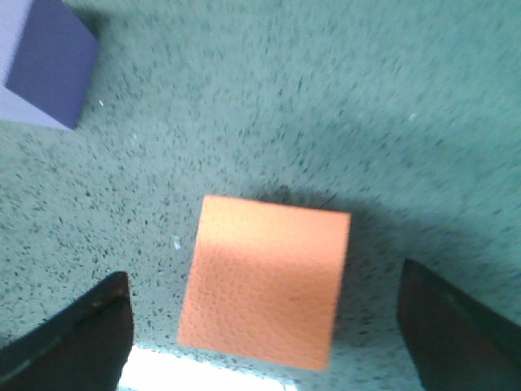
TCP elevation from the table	3.9 inches
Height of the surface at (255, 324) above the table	2.4 inches
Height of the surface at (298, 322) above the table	2.4 inches
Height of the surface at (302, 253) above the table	2.4 inches
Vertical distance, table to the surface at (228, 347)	2.4 inches
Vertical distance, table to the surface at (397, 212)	0.0 inches
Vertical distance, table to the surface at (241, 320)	2.4 inches
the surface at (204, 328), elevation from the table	2.4 inches
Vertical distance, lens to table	8.6 inches
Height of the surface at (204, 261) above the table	2.4 inches
